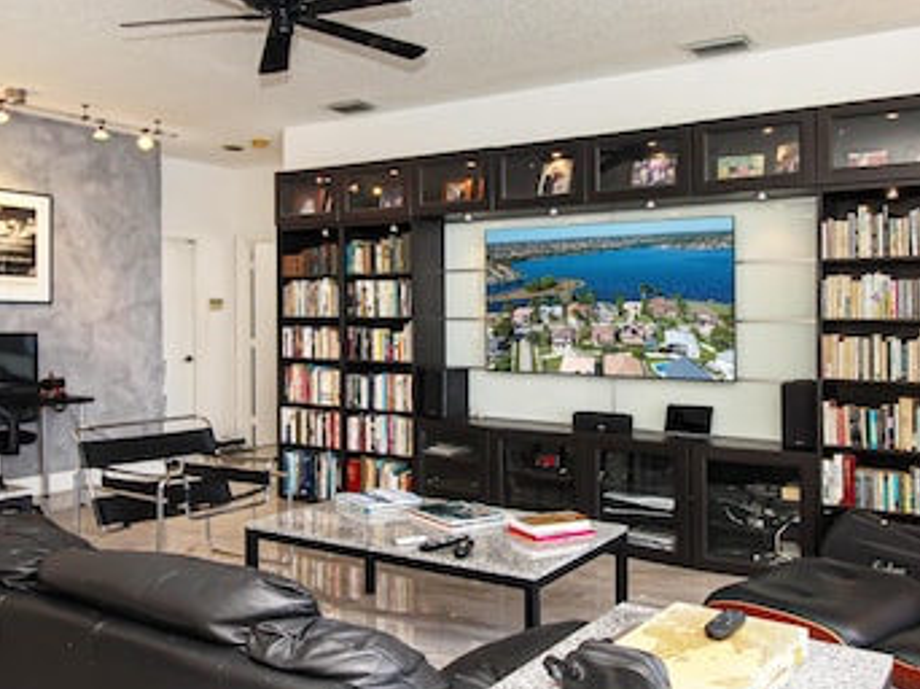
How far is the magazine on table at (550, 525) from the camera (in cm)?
343.4
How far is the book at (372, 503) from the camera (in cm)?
382.8
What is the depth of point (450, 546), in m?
3.311
